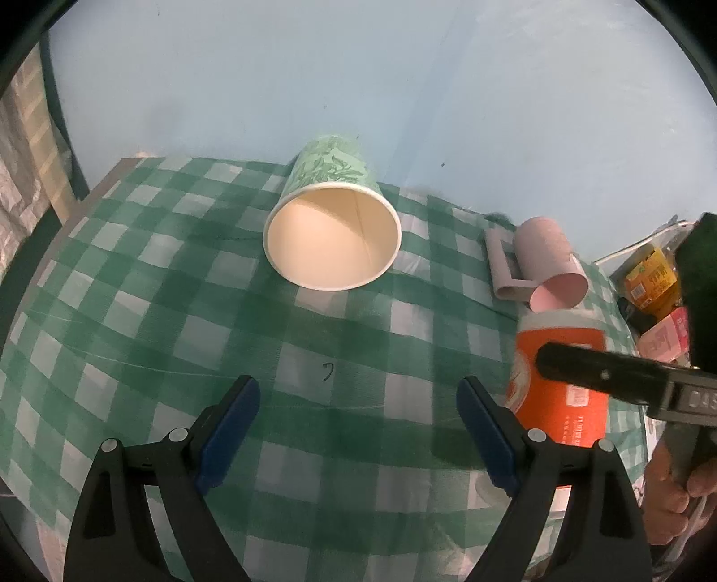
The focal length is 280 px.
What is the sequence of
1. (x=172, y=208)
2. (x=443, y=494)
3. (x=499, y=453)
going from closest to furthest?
(x=499, y=453) → (x=443, y=494) → (x=172, y=208)

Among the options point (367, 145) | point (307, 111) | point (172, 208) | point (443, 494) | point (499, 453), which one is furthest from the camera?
point (367, 145)

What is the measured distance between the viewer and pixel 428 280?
0.23 meters

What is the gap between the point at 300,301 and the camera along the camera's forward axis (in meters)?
0.19

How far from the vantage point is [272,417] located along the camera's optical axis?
0.469 ft

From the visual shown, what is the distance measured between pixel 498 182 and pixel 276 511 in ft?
1.26

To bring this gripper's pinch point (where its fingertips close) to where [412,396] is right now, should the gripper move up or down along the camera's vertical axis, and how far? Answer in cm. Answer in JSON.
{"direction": "down", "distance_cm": 2.9}

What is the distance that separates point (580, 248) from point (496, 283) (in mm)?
288

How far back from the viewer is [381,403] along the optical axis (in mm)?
165

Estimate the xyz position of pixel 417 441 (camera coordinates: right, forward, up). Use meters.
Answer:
(0.039, 0.156, -0.090)

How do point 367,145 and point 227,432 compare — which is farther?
point 367,145

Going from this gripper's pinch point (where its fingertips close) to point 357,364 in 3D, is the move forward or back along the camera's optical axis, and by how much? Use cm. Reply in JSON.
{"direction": "forward", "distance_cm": 4.5}

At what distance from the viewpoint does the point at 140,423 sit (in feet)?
0.38

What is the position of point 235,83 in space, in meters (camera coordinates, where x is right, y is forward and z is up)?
(-0.122, 0.191, 0.219)

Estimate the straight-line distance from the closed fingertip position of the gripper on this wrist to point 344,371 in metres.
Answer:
0.04

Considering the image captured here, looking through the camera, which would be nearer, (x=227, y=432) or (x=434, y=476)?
(x=227, y=432)

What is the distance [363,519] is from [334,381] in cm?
9.0

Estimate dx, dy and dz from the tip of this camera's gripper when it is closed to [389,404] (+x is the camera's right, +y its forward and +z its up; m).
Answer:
(0.021, 0.035, -0.031)

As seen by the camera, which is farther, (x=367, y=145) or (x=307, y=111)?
(x=367, y=145)

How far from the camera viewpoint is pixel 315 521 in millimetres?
115

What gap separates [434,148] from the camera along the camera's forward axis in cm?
26.0

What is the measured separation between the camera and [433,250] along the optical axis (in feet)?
0.84

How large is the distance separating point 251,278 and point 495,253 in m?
0.24

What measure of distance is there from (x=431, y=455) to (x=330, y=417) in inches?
2.81

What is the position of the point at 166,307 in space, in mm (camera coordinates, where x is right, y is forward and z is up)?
(-130, 157, -4)

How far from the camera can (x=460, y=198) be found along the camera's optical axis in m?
0.31

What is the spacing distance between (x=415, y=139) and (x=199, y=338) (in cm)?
27.4
